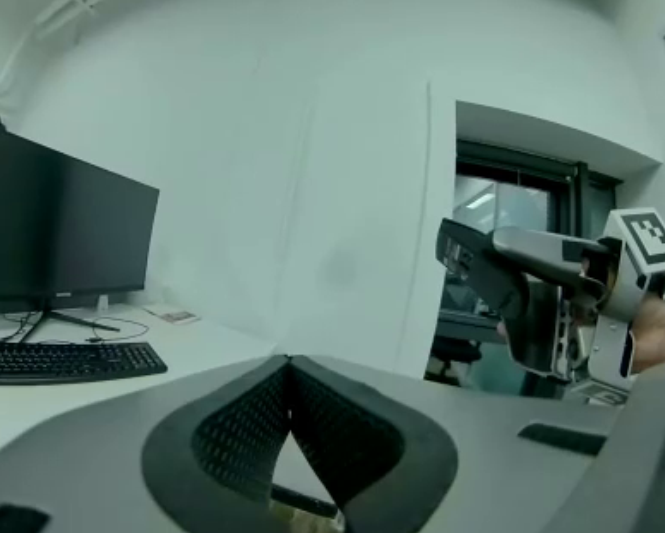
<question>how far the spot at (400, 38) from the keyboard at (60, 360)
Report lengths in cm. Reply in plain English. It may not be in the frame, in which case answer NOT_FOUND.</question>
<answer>Measured point to point, the spot at (400, 38) and the keyboard at (60, 360) are 163.1 cm apart.</answer>
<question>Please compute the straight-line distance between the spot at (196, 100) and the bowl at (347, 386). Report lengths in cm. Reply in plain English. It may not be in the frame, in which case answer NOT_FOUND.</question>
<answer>NOT_FOUND</answer>
